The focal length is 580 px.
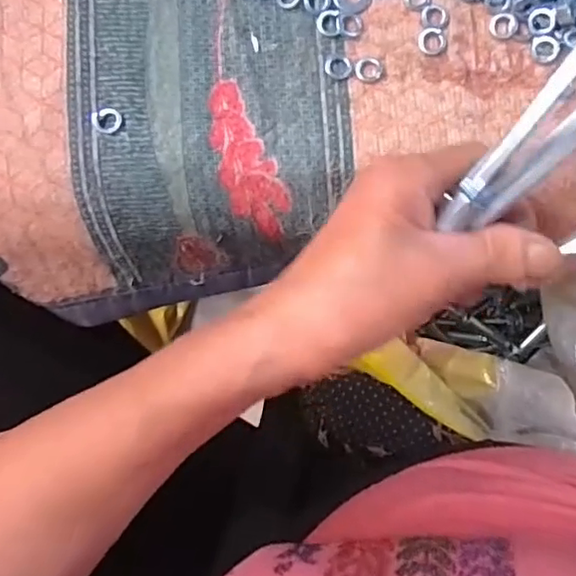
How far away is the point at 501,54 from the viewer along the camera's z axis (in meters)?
0.28

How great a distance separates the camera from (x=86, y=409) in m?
0.27

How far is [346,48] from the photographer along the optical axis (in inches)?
11.05

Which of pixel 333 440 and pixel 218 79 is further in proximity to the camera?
pixel 333 440

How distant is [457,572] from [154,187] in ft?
0.71

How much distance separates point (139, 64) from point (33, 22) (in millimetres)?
56

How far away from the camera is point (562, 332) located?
43.2 centimetres

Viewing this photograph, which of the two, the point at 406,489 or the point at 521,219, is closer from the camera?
the point at 521,219

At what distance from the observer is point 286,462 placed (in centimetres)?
39.5

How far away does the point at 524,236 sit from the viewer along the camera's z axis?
0.23 metres

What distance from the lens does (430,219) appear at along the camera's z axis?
0.23 meters

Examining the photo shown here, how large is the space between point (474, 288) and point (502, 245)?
0.066ft

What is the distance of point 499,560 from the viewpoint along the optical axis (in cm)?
27.4

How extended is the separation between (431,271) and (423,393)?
21.1cm

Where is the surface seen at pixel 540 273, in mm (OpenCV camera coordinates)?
(101, -7, 232)

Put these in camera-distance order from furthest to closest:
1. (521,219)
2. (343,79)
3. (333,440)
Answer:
(333,440) > (343,79) > (521,219)

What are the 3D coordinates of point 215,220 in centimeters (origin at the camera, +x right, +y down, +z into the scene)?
(-3.7, -3.6, 30.0)

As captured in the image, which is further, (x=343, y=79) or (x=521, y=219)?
(x=343, y=79)

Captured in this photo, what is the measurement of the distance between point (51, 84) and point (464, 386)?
34.3 cm

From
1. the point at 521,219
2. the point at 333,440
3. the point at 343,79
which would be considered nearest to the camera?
the point at 521,219

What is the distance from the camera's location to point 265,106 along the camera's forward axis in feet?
0.93

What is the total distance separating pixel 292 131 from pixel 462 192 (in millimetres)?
94

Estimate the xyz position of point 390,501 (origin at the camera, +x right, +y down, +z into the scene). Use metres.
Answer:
(0.057, 0.113, 0.344)
